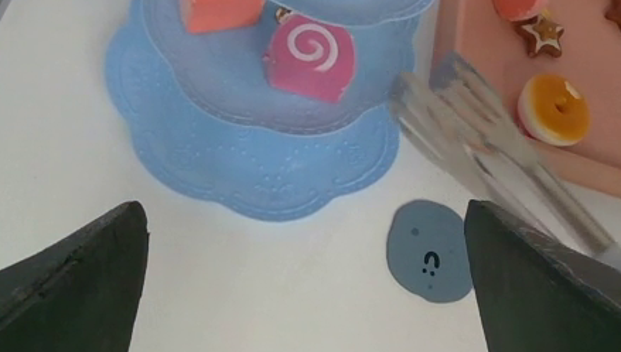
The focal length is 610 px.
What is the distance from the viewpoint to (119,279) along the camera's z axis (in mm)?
127

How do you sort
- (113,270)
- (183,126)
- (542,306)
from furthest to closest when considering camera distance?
1. (183,126)
2. (113,270)
3. (542,306)

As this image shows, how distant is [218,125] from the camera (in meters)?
0.509

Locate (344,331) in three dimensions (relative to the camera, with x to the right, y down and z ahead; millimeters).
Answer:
(27, 123, 491)

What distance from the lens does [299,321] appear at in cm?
48.5

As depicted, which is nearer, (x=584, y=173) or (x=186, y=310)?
(x=186, y=310)

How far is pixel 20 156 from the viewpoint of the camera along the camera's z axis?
1.537 ft

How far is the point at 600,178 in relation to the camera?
56.8cm

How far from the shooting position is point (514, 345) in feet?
0.381

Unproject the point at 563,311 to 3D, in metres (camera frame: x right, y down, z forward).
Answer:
(0.039, 0.021, 0.093)

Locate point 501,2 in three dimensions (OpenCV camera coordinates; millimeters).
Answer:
(190, -174, 595)

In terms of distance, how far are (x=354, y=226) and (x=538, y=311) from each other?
1.359ft

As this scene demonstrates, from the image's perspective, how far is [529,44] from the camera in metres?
0.593

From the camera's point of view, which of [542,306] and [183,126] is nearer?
[542,306]

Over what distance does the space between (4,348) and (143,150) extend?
40.9 centimetres

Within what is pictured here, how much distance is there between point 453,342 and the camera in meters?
0.510

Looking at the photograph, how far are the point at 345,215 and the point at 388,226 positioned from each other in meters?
0.038

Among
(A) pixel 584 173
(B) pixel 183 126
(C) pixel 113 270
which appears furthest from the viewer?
(A) pixel 584 173

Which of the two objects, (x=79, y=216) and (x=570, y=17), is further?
(x=570, y=17)

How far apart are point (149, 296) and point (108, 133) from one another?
0.134 m

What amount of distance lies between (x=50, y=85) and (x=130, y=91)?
0.065 m

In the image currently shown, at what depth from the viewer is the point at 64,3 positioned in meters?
0.510

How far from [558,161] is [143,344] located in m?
0.388
